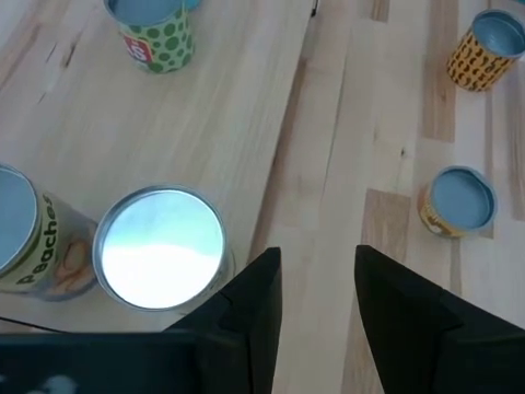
fingertips to the silver lid under 5.8cm?
No
